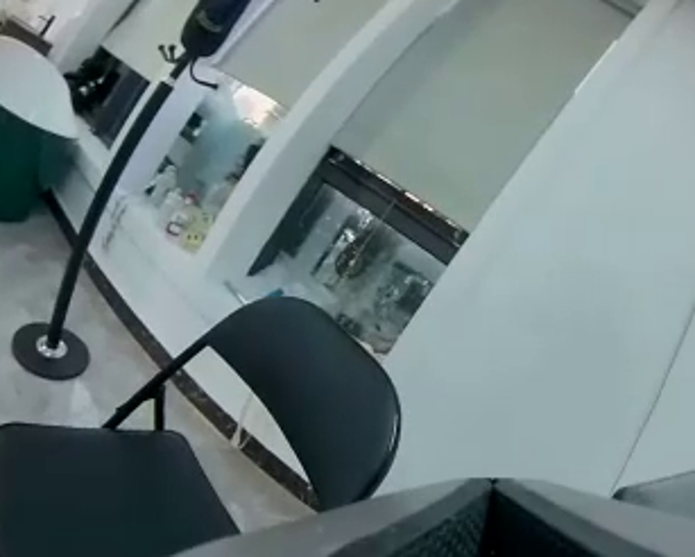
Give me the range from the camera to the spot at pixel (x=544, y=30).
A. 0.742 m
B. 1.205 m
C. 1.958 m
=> B.
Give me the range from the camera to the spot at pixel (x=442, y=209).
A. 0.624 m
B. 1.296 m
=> B.
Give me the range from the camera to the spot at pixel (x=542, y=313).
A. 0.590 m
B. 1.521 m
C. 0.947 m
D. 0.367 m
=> C.
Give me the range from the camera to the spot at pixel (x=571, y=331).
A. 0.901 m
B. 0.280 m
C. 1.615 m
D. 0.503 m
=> A.
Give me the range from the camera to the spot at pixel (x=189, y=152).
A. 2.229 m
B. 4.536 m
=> A.
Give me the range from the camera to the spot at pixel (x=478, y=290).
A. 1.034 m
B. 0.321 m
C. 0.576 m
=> A.
